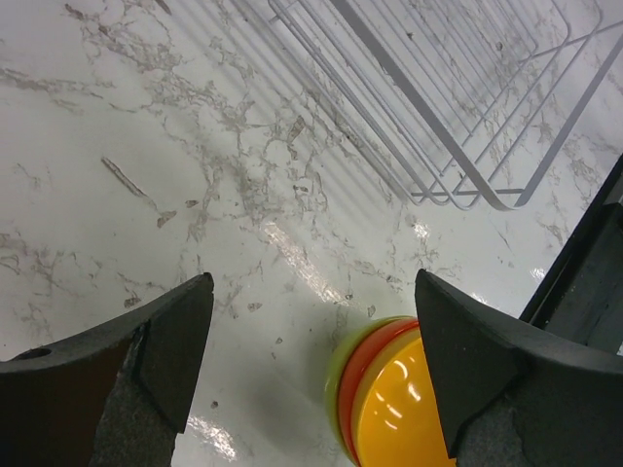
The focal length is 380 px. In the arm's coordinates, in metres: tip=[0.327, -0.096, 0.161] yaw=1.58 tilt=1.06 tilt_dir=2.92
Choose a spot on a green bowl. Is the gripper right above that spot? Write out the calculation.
Green bowl: pixel (341, 357)
Spot straight below the gripper: (242, 284)
Gap right in the image: about 0.060 m
Gap up in the image: about -0.051 m
Image right, in the arm's axes = (cos(yaw), sin(yaw)) = (cos(1.58), sin(1.58)) = (-0.009, 1.000)
Image up, in the arm's axes = (-sin(yaw), cos(yaw)) = (-1.000, -0.009)
Move = gap right * image right + gap up * image up = 0.060 * (-0.009, 1.000) + (-0.051) * (-1.000, -0.009) = (0.050, 0.060) m
Target = tip + move = (0.327, -0.096) + (0.050, 0.060) = (0.377, -0.036) m
Length of the move = sqrt(0.050^2 + 0.060^2) = 0.078 m
Lined up (within 0.02 m)? 0.078 >= 0.02, so no
